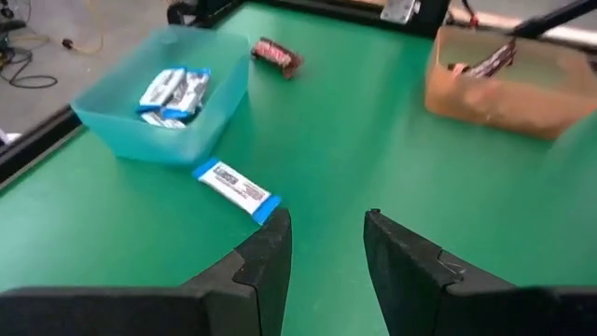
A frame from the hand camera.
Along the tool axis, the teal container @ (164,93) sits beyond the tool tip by 28.5 centimetres.
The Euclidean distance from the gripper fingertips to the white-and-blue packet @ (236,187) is 20.3 centimetres.
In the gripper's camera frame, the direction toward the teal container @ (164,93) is up.
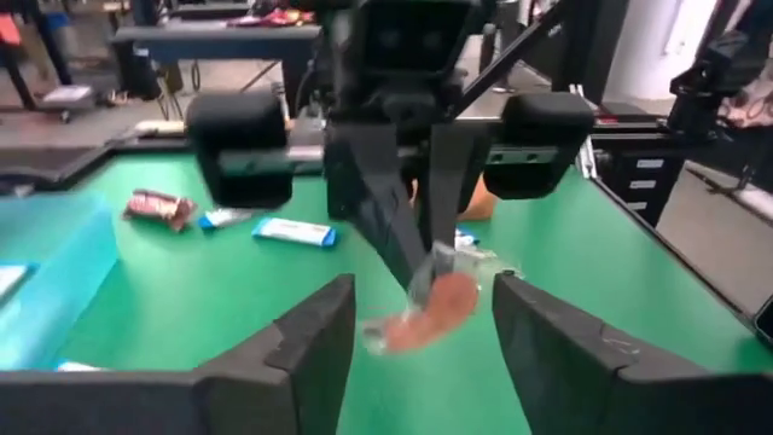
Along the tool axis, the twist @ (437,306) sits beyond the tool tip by 2.2 centimetres.
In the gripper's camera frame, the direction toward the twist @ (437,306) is down.
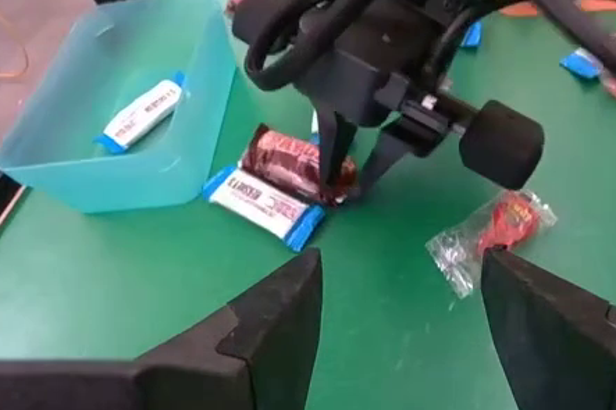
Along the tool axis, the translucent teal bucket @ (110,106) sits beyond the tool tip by 30.7 centimetres.
